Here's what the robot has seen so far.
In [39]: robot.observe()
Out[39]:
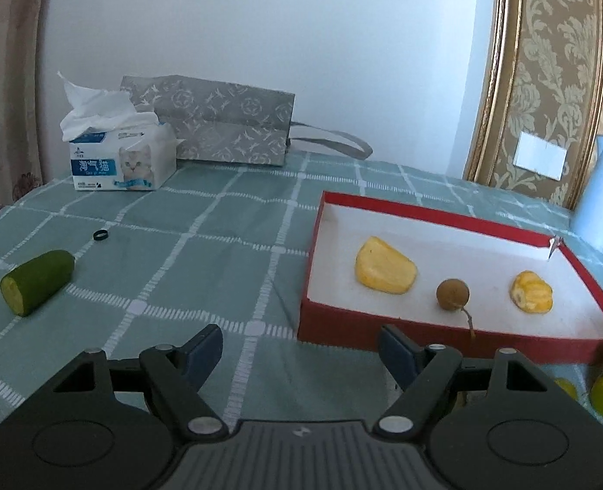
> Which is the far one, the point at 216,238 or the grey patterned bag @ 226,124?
The grey patterned bag @ 226,124
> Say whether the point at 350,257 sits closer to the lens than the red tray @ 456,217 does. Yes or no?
Yes
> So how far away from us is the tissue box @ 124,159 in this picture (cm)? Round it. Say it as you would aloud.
Thirty-five centimetres
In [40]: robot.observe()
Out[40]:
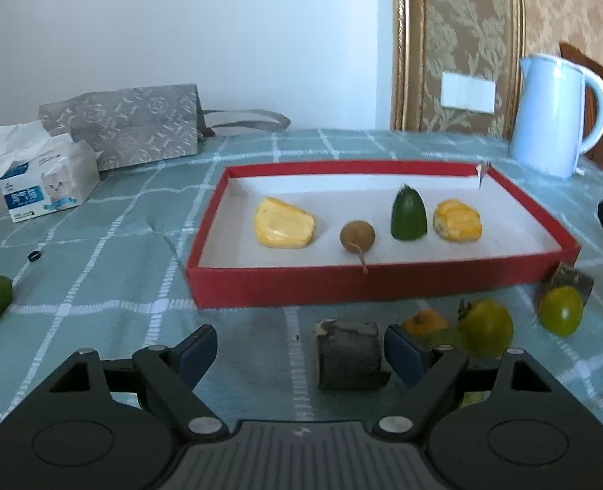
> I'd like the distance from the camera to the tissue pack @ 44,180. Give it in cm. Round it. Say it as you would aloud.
Thirty-two centimetres
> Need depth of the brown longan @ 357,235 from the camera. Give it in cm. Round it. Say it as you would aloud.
Twenty-four centimetres
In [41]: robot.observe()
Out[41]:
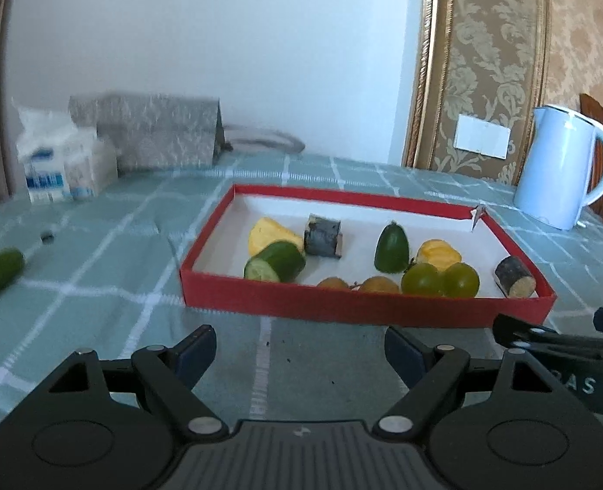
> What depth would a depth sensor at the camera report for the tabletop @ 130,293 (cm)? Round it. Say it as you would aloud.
Twenty-three centimetres
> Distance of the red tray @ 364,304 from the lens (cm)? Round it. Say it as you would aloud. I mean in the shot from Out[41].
Twenty-two centimetres
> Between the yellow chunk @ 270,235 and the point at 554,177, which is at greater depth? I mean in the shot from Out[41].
The point at 554,177
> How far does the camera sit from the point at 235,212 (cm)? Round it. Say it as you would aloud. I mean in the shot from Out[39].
Thirty-five centimetres
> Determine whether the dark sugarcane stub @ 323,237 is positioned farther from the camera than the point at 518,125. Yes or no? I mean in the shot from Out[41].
No
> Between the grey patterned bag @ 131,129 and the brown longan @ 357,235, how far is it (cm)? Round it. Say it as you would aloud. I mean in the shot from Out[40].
Forty-one centimetres
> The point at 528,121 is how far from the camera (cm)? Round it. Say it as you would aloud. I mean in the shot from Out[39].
Sixty-one centimetres
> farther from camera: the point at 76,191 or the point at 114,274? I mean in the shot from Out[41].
The point at 76,191
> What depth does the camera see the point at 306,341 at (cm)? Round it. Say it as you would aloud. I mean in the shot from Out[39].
Twenty centimetres
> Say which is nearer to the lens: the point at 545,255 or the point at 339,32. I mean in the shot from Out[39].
The point at 545,255
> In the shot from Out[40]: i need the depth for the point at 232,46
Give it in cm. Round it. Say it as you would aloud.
Sixty-six centimetres
